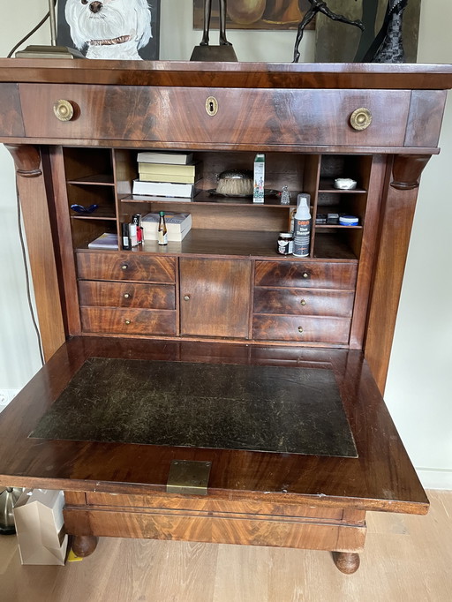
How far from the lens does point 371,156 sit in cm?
120

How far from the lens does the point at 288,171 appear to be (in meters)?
1.47

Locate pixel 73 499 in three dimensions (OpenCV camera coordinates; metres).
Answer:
(-0.42, 0.55, 1.25)

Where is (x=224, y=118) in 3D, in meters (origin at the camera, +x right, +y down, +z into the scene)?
(0.00, -0.44, 1.09)

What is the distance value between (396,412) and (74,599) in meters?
1.33

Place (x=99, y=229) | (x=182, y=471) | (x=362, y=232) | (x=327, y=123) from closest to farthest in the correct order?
(x=182, y=471), (x=327, y=123), (x=362, y=232), (x=99, y=229)

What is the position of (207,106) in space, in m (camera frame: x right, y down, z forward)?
(-0.04, -0.47, 1.08)

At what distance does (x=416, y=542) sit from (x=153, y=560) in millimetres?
905

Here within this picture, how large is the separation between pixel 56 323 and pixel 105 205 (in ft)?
1.42

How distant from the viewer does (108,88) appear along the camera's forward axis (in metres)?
1.08

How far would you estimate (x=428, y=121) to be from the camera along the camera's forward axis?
1054 millimetres

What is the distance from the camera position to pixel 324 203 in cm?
150

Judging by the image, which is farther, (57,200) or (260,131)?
(57,200)

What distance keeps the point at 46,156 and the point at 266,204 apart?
63 cm

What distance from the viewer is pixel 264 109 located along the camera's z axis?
1.07 m

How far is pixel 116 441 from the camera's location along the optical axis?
3.22 feet

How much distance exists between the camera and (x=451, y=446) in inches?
73.5

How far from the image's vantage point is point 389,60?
1.12m

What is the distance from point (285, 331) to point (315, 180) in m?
0.45

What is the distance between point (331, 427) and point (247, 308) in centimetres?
46

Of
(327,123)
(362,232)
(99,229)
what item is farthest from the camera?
(99,229)

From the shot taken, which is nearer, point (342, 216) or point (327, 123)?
point (327, 123)
